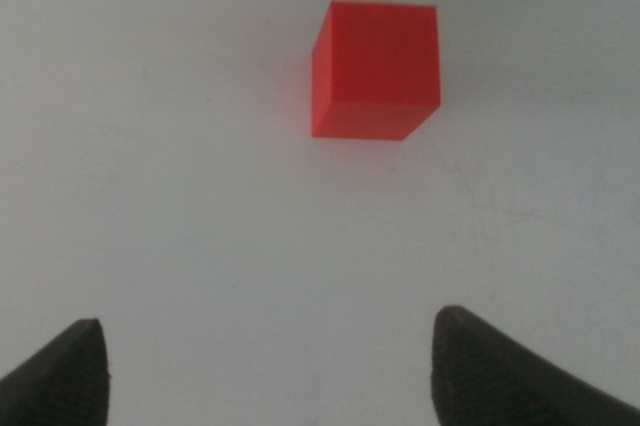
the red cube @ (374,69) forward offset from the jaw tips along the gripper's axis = 14.2 cm.
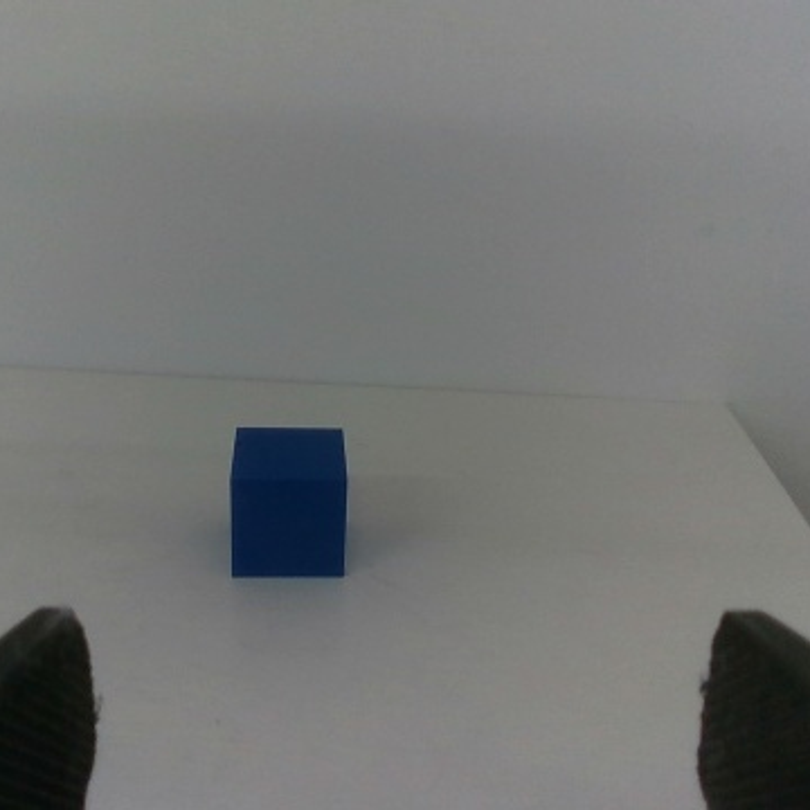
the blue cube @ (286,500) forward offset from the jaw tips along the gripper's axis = 29.4 cm.
